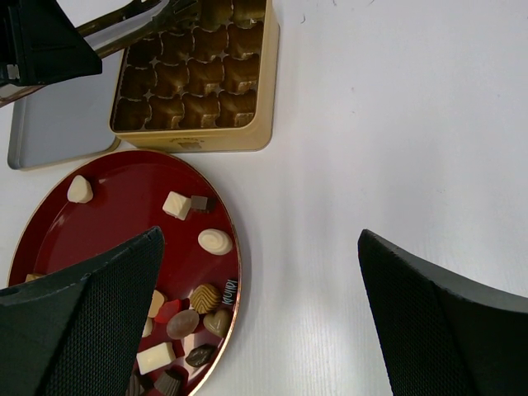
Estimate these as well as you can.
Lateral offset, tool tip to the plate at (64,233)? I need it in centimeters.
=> 26 centimeters to the left
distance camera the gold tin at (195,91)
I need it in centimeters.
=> roughly 39 centimeters
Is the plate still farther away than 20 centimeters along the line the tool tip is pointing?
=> no
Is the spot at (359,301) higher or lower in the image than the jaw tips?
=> lower
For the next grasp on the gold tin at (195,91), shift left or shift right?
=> left
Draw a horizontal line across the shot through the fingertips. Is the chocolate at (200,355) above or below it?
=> below
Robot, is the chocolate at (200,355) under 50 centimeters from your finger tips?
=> yes
